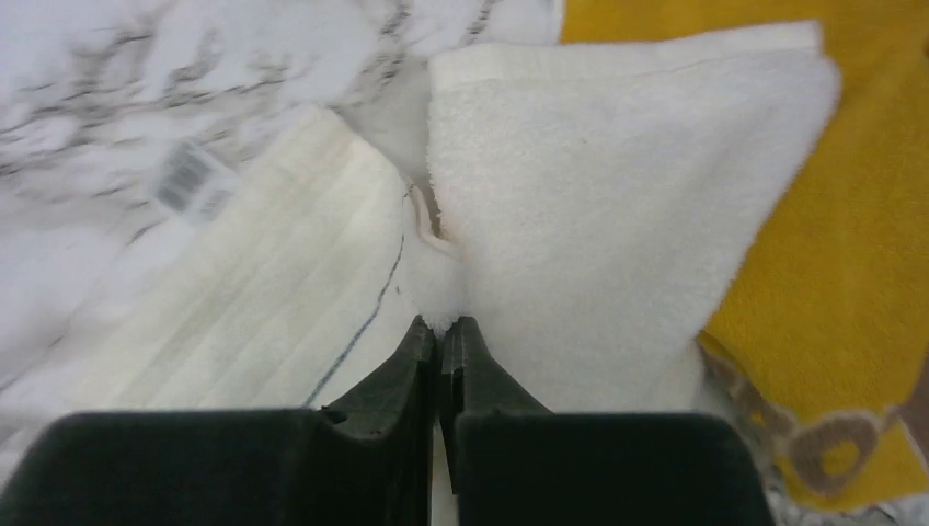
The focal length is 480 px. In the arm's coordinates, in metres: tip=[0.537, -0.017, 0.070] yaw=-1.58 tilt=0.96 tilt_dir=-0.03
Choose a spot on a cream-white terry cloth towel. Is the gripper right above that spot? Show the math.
Cream-white terry cloth towel: at (617, 152)
Where the gripper would land: (446, 320)
Gap right in the image ≈ 0.065 m
Gap up in the image ≈ 0.064 m
Image right, in the arm's axes = (cos(yaw), sin(yaw)) = (cos(-1.58), sin(-1.58)) = (-0.009, -1.000)
Image up, in the arm's axes = (-sin(yaw), cos(yaw)) = (1.000, -0.009)
Move = gap right × image right + gap up × image up = 0.065 × (-0.009, -1.000) + 0.064 × (1.000, -0.009) = (0.063, -0.066) m
New position = tip + move = (0.537, -0.017) + (0.063, -0.066) = (0.600, -0.083) m
Distance to move = √(0.063² + (-0.066)²) = 0.091 m
Lined up (within 0.02 m)? 0.091 ≥ 0.02, so no
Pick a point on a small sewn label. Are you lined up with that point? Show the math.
Small sewn label: at (198, 183)
Where the gripper would land: (446, 320)
Gap right in the image ≈ -0.101 m
Gap up in the image ≈ 0.056 m
Image right, in the arm's axes = (cos(yaw), sin(yaw)) = (cos(-1.58), sin(-1.58)) = (-0.009, -1.000)
Image up, in the arm's axes = (-sin(yaw), cos(yaw)) = (1.000, -0.009)
Move = gap right × image right + gap up × image up = -0.101 × (-0.009, -1.000) + 0.056 × (1.000, -0.009) = (0.057, 0.100) m
New position = tip + move = (0.537, -0.017) + (0.057, 0.100) = (0.594, 0.083) m
Distance to move = √(0.057² + 0.100²) = 0.115 m
Lined up (within 0.02 m)? 0.115 ≥ 0.02, so no
